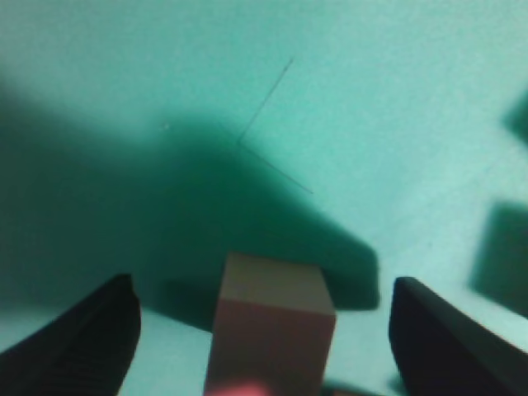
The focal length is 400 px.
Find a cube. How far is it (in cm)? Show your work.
Location: (272, 331)
Edge pixels: (213, 323), (331, 342)
Size in pixels = sqrt((331 - 213)**2 + (342 - 323)**2) = 120 px
True size ~ 2.9 cm
Depth = focal length * true size / size in pixels = 400 * 2.9 / 120 = 9.7 cm
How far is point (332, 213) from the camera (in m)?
0.13
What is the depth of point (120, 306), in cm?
10.3
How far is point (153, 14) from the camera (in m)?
0.12
